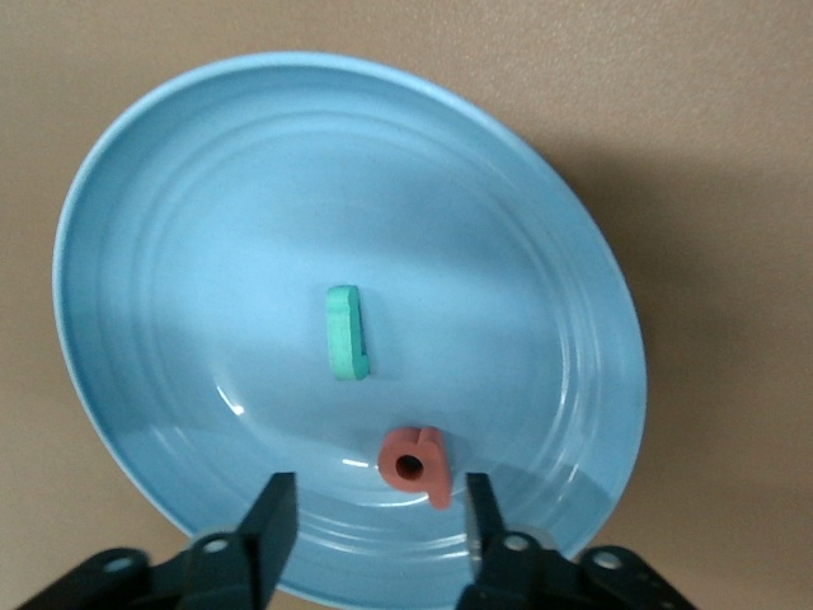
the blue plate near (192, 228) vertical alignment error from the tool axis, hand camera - up 9 cm
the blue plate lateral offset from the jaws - left 7 cm
